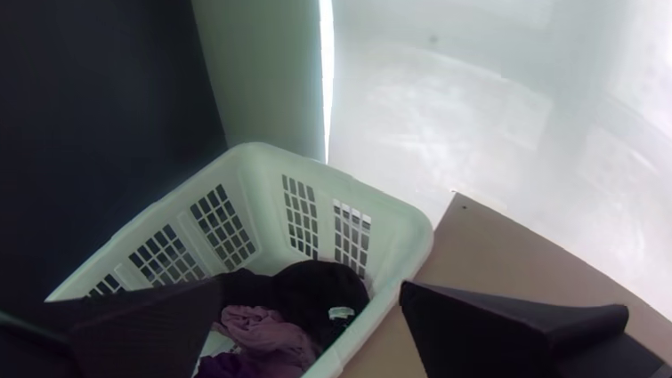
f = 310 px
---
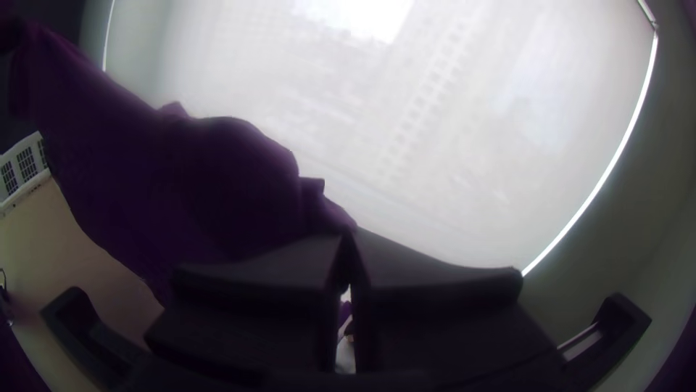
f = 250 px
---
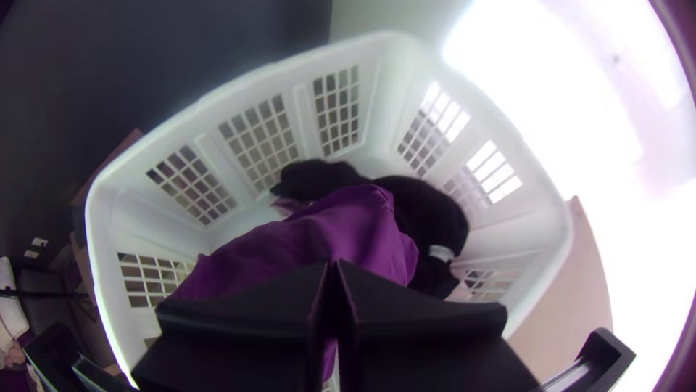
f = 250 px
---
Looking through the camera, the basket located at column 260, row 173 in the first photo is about 58.6 centimeters away.
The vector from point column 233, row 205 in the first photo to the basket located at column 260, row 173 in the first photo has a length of 8.7 centimeters.
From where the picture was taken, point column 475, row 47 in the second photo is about 47.9 centimeters away.
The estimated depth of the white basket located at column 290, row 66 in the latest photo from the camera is 29.1 centimeters.
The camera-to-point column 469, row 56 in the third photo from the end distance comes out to 49.8 centimeters.
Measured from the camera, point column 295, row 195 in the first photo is 56.2 centimeters away.
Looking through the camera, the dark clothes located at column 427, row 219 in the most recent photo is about 39.1 centimeters away.
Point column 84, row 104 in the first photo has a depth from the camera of 65.9 centimeters.
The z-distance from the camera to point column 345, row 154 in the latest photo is 50.9 centimeters.
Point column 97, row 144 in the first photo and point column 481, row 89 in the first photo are 104.8 centimeters apart.
